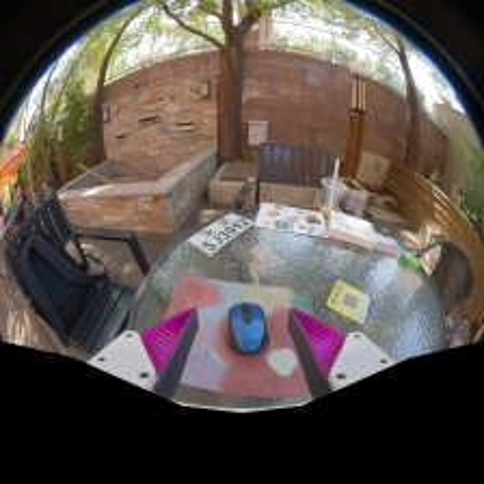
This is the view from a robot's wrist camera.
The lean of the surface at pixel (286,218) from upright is 88 degrees.
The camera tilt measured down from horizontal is 38 degrees.
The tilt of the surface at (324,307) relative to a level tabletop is 0 degrees.
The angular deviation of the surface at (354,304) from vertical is 90 degrees.
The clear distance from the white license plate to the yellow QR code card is 26.2 cm.
